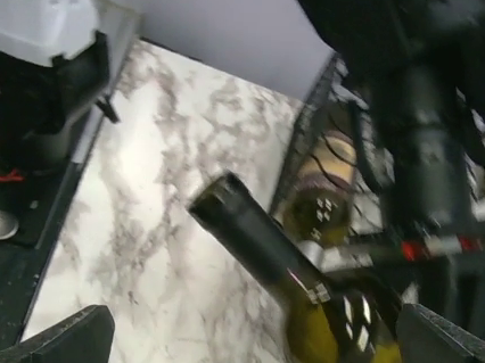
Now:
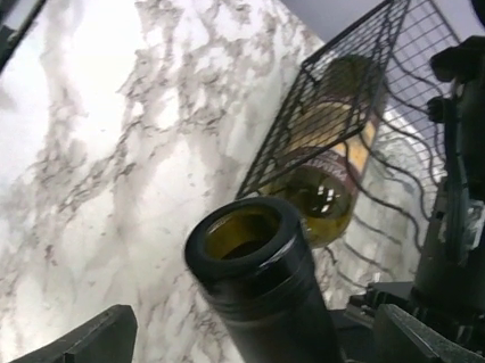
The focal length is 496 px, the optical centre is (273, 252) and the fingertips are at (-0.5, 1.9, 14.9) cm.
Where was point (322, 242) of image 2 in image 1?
[335, 243]
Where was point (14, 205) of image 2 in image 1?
[101, 270]
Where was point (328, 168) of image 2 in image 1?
[320, 185]
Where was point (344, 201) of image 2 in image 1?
[341, 207]
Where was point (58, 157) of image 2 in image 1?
[124, 233]
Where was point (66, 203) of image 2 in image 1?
[136, 261]
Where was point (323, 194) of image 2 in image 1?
[323, 206]
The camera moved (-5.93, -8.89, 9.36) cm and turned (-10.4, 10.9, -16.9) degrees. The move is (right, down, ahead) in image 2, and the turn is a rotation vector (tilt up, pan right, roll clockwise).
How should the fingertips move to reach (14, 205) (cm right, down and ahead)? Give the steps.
Same point in image 1: (101, 270)
Lens distortion: small
Corrected for the turn = (101, 270) rotated by (10.4, -10.9, 16.9) degrees = (-1, 106)
Disparity in y = 106 − 205 = -99 px
Pixels from centre = 106 − 252 = -146 px
Depth = (focal length × move down − pixels from centre × move ahead) ÷ disparity = (496 × (-8.89) − (-146) × 9.36) ÷ (-99) = (-4409.44 − (-1366.56)) ÷ (-99) = -3042.88 ÷ (-99) = 30.7 cm
Right of the camera ≈ -16.2 cm
Down from the camera ≈ -2.9 cm
From the fingertips = (right, down, depth) − fingertips = (-16.2, -2.9, 30.7) − (-0.5, 1.9, 14.9) = (-15.7, -4.8, 15.8) cm
Between the fingers? no
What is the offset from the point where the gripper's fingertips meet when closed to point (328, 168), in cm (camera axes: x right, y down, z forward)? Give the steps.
Same point in image 1: (320, 185)
Lens distortion: small
Corrected for the turn = (320, 185) rotated by (10.4, -10.9, 16.9) degrees = (258, 95)
Disparity in y = 95 − 168 = -73 px
Pixels from centre = 95 − 252 = -157 px
Depth = (focal length × move down − pixels from centre × move ahead) ÷ disparity = (496 × (-8.89) − (-157) × 9.36) ÷ (-73) = (-4409.44 − (-1469.52)) ÷ (-73) = -2939.92 ÷ (-73) = 40.3 cm
Right of the camera = (x − centre x) × depth ÷ focal length = (328 − 273) × 40.3 ÷ 496 = 4.5 cm
Down from the camera = (y − centre y) × depth ÷ focal length = (168 − 252) × 40.3 ÷ 496 = -6.8 cm
From the fingertips = (right, down, depth) − fingertips = (4.5, -6.8, 40.3) − (-0.5, 1.9, 14.9) = (5.0, -8.7, 25.4) cm
Between the fingers? no
